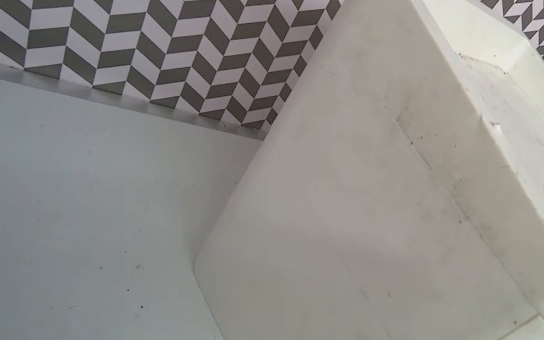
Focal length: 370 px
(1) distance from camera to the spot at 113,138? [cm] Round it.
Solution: approximately 41 centimeters
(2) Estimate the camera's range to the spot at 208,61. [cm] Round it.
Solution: approximately 44 centimeters
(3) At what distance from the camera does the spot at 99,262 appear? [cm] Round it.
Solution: approximately 33 centimeters
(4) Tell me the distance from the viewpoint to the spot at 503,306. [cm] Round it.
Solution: approximately 14 centimeters
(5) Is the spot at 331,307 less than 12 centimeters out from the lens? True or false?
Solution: false
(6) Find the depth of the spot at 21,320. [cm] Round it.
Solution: approximately 29 centimeters
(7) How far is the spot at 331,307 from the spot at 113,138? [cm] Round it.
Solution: approximately 28 centimeters
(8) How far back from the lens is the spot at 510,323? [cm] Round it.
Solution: approximately 14 centimeters
